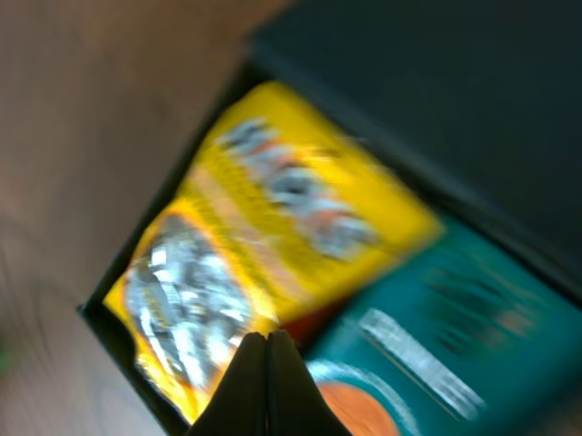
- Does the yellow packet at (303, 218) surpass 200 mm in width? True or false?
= false
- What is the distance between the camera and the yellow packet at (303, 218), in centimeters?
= 17
